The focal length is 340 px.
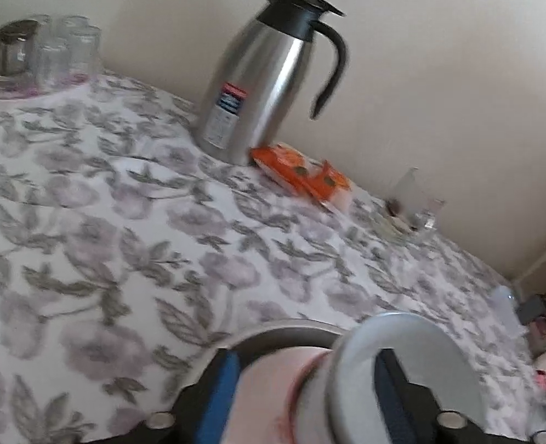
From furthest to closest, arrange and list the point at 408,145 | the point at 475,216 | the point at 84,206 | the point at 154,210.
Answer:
the point at 475,216 > the point at 408,145 > the point at 154,210 > the point at 84,206

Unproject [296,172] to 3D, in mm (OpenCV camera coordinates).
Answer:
(34, -74, 496)

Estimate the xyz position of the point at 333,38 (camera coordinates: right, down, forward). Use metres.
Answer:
(0.073, -0.247, 0.395)

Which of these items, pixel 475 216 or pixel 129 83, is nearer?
pixel 129 83

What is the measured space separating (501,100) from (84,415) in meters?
0.751

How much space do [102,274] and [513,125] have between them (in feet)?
2.335

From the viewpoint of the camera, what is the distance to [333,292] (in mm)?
400

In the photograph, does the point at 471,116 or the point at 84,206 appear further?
the point at 471,116

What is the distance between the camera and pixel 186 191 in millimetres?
419

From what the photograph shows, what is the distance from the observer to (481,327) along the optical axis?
19.22 inches

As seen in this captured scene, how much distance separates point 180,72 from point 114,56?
155mm

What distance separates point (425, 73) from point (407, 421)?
59.4 cm

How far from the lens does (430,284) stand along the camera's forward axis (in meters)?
0.502

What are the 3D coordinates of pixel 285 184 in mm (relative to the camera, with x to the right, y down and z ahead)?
(18, -56, 500)

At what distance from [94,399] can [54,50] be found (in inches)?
19.52

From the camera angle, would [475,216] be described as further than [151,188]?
Yes

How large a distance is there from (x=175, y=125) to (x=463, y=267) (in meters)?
0.604

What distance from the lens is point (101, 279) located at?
28.7 centimetres

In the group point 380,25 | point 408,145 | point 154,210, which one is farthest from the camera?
point 408,145

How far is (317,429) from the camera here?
14.6 centimetres

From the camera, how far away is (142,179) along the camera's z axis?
40.2 centimetres

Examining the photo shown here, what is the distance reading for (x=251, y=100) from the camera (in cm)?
43.9

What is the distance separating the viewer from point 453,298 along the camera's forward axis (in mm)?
505
